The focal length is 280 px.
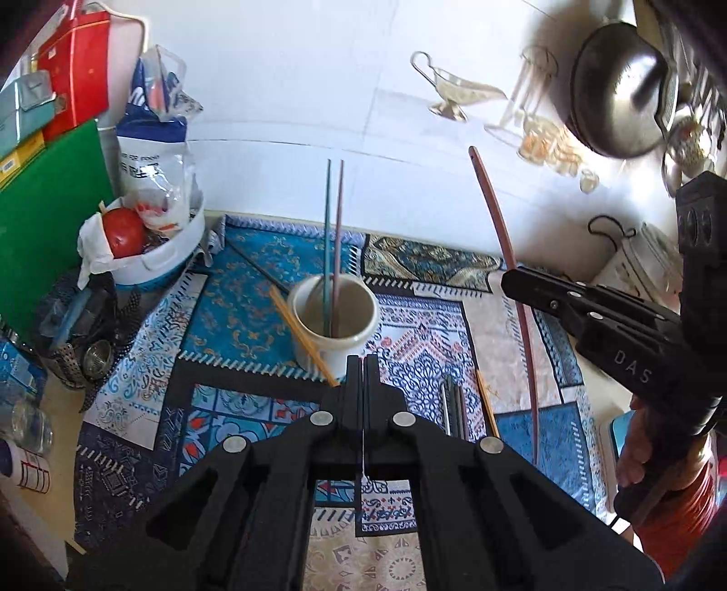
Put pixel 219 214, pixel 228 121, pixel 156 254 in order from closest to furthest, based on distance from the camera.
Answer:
1. pixel 156 254
2. pixel 228 121
3. pixel 219 214

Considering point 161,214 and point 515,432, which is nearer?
point 161,214

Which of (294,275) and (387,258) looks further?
(387,258)

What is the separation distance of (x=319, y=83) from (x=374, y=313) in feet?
0.946

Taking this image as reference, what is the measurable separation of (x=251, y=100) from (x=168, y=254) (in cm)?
22.5

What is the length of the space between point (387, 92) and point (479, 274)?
0.362 meters

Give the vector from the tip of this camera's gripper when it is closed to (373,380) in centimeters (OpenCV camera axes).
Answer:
(0.4, -0.2, -3.1)

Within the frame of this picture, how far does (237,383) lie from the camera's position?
0.959ft

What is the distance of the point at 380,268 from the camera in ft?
1.514

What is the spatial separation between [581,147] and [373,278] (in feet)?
1.373

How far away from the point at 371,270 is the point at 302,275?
11.3 centimetres

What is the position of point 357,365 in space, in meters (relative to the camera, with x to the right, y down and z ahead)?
(-0.003, 0.030, 0.112)

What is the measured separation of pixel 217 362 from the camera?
0.990 ft

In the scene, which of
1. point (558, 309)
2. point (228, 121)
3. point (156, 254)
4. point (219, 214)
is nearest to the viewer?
point (558, 309)

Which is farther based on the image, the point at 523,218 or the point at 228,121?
the point at 523,218

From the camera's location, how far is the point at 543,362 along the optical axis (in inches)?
15.85

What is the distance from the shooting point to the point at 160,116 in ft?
0.564

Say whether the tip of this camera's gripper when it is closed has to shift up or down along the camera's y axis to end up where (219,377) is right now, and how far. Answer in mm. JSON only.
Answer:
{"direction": "down", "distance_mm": 66}

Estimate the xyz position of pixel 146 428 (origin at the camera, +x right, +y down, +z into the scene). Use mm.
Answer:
(-252, 158, 221)

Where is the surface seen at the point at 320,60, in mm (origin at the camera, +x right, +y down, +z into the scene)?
(-53, -280, 248)

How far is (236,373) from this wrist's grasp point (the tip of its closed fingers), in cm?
23.6

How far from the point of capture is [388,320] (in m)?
0.398

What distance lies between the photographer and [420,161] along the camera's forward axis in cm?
35.7

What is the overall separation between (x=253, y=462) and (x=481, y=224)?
1.519ft

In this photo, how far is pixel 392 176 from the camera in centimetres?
37.7

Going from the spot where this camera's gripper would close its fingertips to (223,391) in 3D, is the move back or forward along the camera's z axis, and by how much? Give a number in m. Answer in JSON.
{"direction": "forward", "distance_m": 0.151}

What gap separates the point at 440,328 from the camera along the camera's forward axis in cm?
40.6
